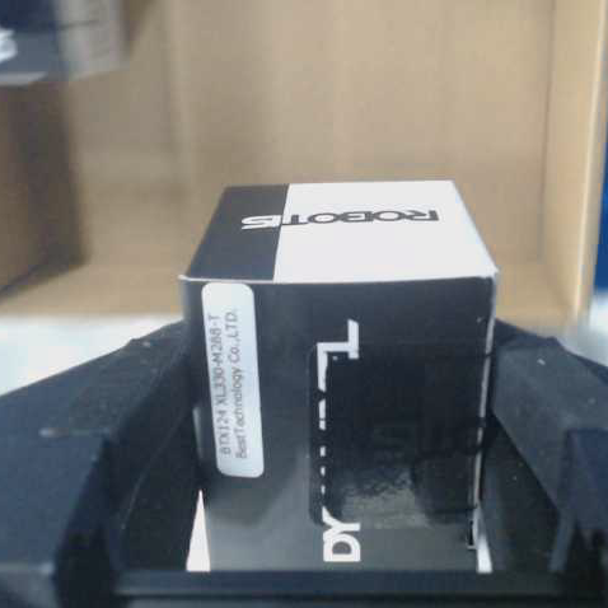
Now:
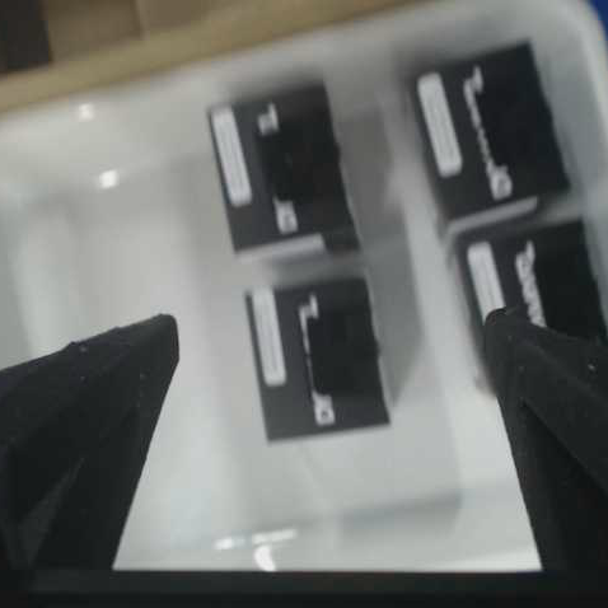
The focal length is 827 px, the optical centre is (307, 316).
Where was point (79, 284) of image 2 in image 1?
hidden
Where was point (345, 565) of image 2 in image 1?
out of view
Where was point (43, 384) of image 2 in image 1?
on the gripper
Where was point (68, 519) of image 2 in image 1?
on the gripper
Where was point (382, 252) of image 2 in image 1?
hidden
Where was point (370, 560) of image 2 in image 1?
out of view
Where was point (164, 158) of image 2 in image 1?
hidden
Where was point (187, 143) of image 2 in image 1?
hidden
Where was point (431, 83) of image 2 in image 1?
hidden
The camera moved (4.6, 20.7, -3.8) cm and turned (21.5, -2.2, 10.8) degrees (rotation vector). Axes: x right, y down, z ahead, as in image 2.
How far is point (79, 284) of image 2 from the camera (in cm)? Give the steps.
Match in image 1: hidden, so can't triangulate
Depth: about 37.8 cm
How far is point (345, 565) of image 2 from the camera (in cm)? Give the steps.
Match in image 1: out of view, so can't triangulate
Depth: about 36.0 cm
